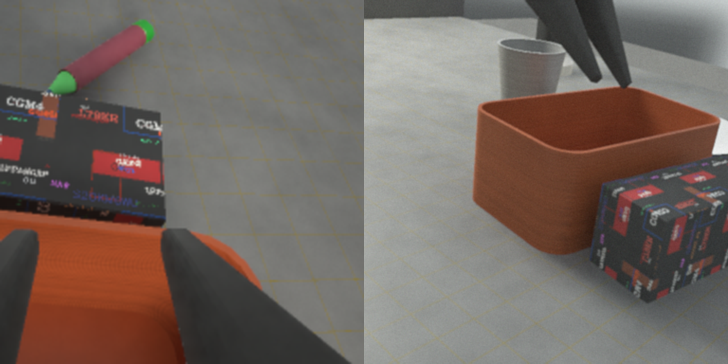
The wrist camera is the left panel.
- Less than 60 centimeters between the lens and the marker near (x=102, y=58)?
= Yes
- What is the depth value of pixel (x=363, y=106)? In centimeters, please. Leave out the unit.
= 37.7
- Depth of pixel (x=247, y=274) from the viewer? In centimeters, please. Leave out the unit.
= 16.2
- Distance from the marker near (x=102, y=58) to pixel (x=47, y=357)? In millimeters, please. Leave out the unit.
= 180
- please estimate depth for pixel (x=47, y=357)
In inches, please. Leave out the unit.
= 7.7
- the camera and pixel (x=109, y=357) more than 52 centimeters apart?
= No
